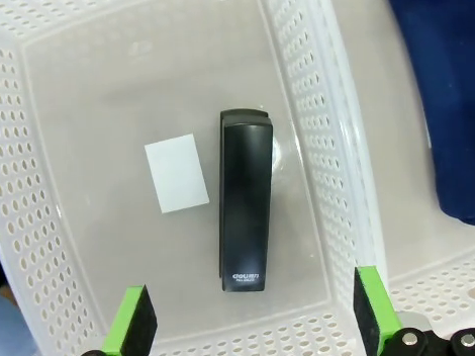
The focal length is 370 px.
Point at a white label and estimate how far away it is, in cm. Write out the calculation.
Location: (176, 173)
Endpoints: (168, 140), (185, 208)
Size in pixels = √((185 − 168)² + (208 − 140)²) = 70 px
Physical size ≈ 5.0 cm
Depth = focal length × physical size / size in pixels = 370 × 5.0 / 70 = 26.4 cm
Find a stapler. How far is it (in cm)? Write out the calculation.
Location: (246, 202)
Endpoints: (243, 292), (247, 110)
Size in pixels = √((247 − 243)² + (292 − 110)²) = 182 px
Physical size ≈ 11.5 cm
Depth = focal length × physical size / size in pixels = 370 × 11.5 / 182 = 23.4 cm
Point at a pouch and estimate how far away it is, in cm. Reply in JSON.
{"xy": [470, 84], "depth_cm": 20.1}
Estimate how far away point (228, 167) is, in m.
0.21
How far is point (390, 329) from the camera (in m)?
0.10
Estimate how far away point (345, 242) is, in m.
0.22
